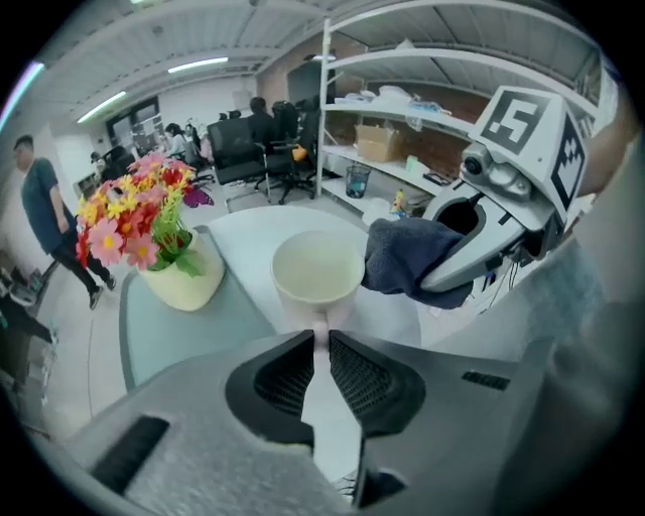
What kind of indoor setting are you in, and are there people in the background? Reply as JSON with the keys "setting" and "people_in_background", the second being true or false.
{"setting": "office or workshop", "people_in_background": true}
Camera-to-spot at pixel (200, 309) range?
0.171 metres or so.
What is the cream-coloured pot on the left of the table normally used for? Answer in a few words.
Holding flowers or plants
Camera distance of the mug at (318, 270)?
About 0.159 metres.
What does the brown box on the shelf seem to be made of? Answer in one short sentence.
It seems to be made of cardboard.
